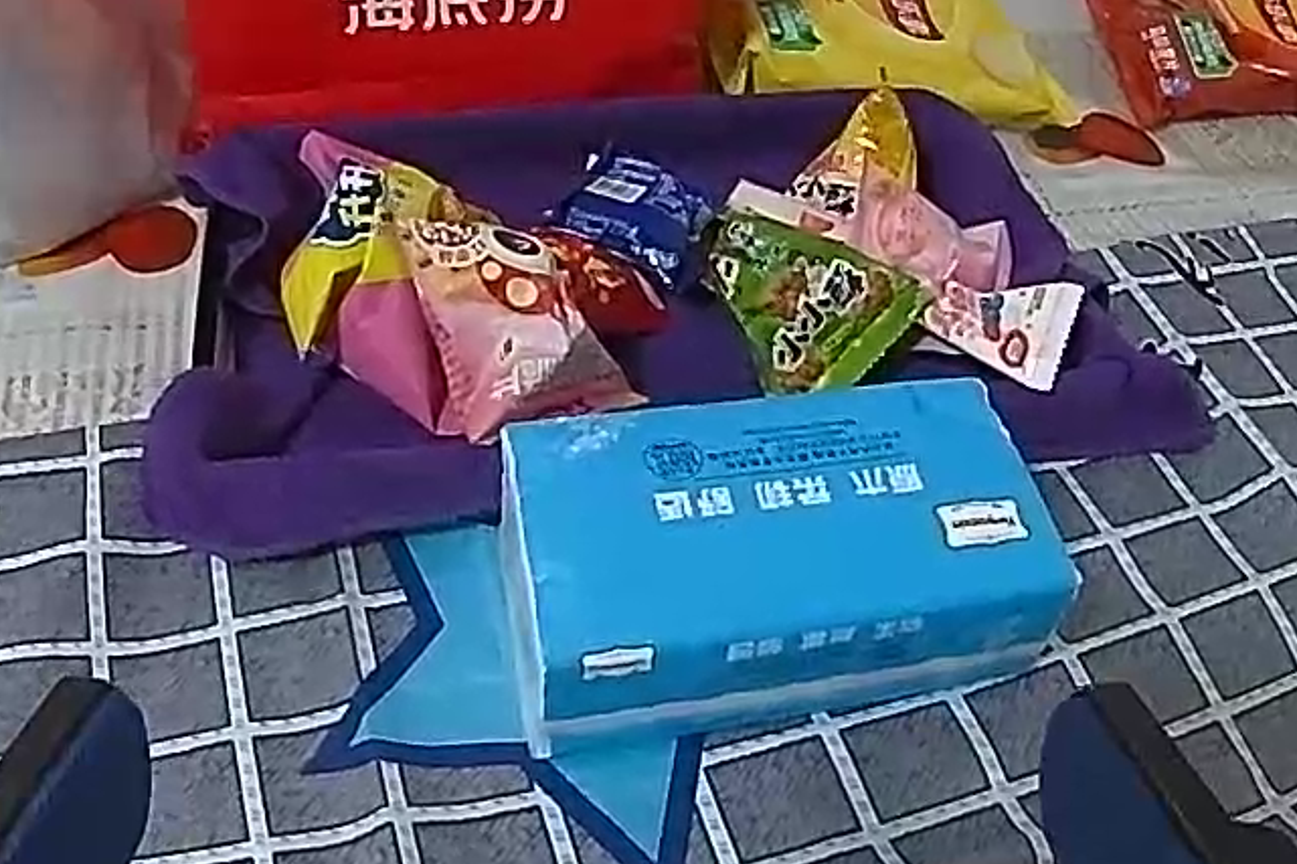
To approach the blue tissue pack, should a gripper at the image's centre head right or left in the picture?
right
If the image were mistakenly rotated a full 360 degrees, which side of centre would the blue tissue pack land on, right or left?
right
